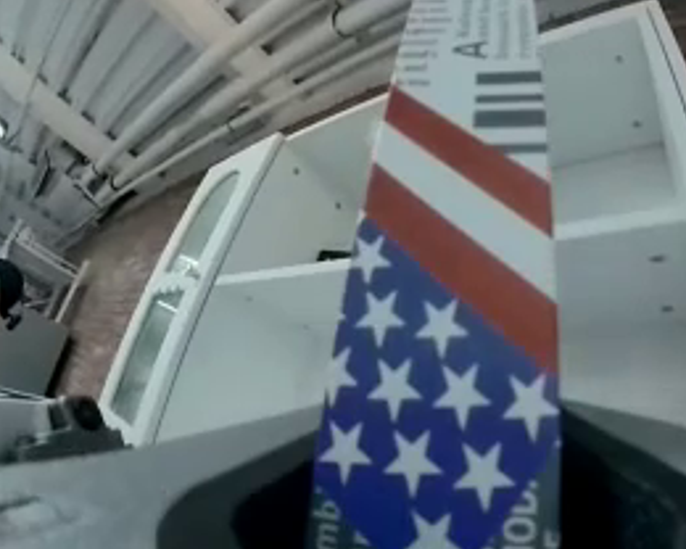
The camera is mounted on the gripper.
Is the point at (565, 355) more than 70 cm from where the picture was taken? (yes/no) no
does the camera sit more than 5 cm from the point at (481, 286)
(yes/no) yes
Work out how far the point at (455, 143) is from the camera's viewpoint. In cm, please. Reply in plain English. The depth of the point at (455, 143) is 8.9 cm.
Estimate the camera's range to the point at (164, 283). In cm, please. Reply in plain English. The distance from the camera to the point at (164, 283) is 84.1 cm.
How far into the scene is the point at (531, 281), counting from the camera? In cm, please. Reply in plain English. The scene depth at the point at (531, 281) is 7.7 cm.
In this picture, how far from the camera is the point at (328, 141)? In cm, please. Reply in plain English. The point at (328, 141) sits 76.3 cm from the camera.
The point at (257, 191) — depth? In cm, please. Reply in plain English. The point at (257, 191) is at a depth of 78.2 cm.
